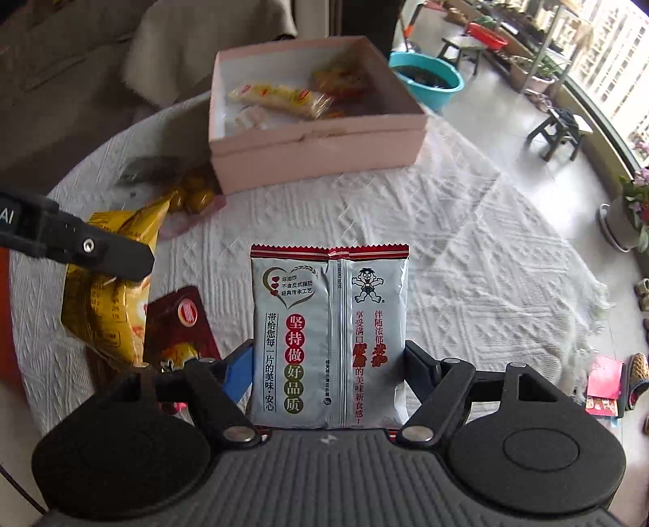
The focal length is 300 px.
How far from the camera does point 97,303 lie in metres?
0.11

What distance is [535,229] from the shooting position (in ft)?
0.93

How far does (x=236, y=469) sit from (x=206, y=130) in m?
0.37

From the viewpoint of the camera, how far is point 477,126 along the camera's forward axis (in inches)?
47.23

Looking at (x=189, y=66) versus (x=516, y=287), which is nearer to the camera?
(x=516, y=287)

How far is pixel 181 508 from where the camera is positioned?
0.112 feet

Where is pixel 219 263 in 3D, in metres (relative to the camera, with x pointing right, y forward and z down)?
(-0.095, 0.250, -0.010)

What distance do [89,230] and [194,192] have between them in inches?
7.62

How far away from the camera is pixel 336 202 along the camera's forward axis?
0.918 ft

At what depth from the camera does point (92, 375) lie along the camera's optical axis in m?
0.19

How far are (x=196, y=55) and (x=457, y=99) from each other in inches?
53.21

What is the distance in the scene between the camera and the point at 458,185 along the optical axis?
11.74 inches

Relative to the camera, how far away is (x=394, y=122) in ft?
0.81

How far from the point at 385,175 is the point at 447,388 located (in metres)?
0.26

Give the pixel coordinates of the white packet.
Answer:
[329,337]

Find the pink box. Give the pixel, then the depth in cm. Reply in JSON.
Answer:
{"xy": [316, 152], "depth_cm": 26.3}

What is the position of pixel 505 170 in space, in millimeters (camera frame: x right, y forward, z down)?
(765, 1090, -453)

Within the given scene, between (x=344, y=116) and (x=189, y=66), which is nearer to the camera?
(x=344, y=116)

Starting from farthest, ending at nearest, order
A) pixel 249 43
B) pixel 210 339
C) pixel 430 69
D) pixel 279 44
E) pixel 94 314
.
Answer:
pixel 430 69
pixel 249 43
pixel 279 44
pixel 210 339
pixel 94 314
